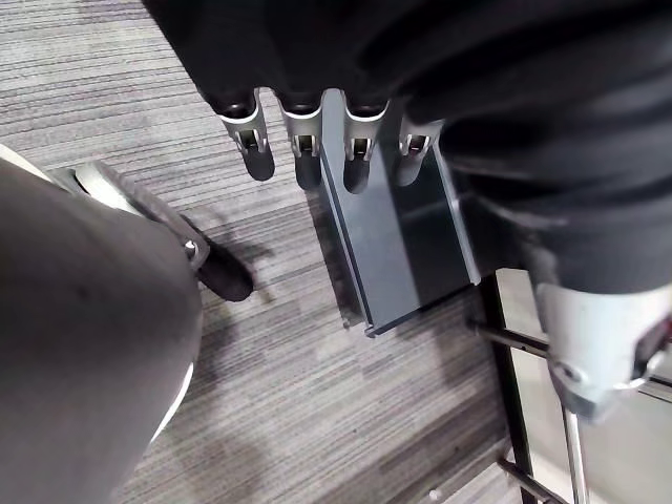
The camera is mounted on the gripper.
Let me know the depth of the surface at 523,206.
0.069 metres or so.

Checking: how far is the surface at 173,175 from my camera right now?
Approximately 0.505 metres.

Estimate how far the surface at 344,443 lies from the surface at 558,225 in the physical scene.
Roughly 0.702 metres.

how much deeper in the frame is the surface at 344,443 than the surface at 33,188
The surface at 344,443 sits 0.538 metres further back.

what's the real distance the surface at 523,206 to the surface at 33,188
Somewhere around 0.161 metres.

Compute the norm of the vector from the surface at 104,79 to the surface at 173,175.
Around 0.158 metres.

